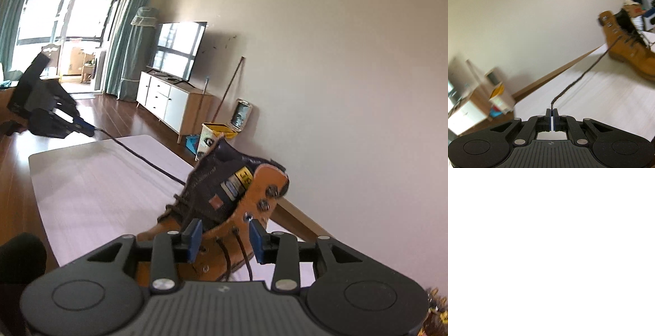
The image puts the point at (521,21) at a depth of 1.22 m.
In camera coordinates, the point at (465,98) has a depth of 1.44 m.
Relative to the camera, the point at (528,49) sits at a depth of 1.45 m.
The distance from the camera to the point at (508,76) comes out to 1.57 m.
